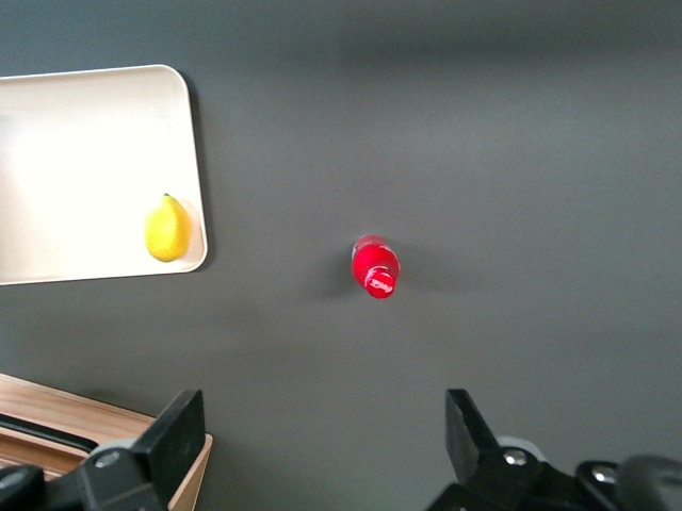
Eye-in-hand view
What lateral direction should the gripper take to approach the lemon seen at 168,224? Left
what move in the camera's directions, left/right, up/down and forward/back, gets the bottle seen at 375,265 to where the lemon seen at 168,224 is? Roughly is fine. Left by 10 inches; up by 2 inches; forward by 4 inches
